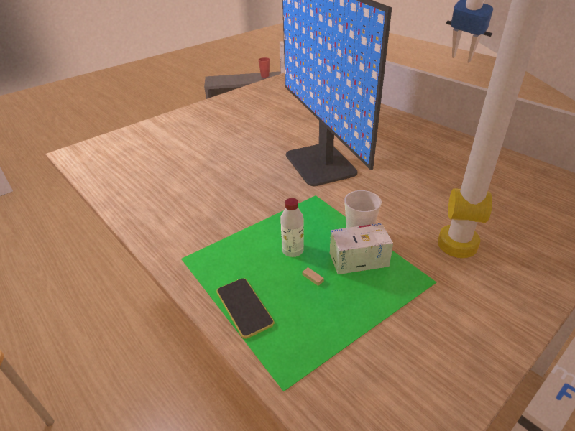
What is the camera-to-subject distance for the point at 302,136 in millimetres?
1485

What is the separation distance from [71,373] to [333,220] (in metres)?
1.385

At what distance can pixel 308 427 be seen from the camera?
2.255 ft

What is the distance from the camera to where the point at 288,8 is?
4.116ft

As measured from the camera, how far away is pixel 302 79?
4.218ft

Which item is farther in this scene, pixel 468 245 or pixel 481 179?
pixel 468 245

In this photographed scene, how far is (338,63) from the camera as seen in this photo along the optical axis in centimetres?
104.3

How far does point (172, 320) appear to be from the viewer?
6.410ft

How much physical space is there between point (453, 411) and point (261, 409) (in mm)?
1070

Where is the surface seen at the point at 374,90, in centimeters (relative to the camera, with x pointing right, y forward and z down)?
(19.1, 91.6, -27.5)

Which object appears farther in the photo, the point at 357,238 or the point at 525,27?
the point at 357,238

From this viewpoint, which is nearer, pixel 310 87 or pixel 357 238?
pixel 357 238

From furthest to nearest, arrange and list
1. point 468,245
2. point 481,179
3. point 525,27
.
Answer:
point 468,245 → point 481,179 → point 525,27

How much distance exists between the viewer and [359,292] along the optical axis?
0.910 m

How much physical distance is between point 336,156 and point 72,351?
4.745ft

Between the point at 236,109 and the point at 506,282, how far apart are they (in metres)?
1.181

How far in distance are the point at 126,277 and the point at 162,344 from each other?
500mm

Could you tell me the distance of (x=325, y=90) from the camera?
1.150 metres

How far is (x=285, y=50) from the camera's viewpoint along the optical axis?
136.5 centimetres

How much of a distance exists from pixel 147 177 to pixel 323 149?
0.558 meters

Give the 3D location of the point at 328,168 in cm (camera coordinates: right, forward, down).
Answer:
(12.9, 129.6, -14.7)

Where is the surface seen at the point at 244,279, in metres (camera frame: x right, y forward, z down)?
(-0.098, 0.937, 0.145)

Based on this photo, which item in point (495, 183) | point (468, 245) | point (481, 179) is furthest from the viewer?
point (495, 183)
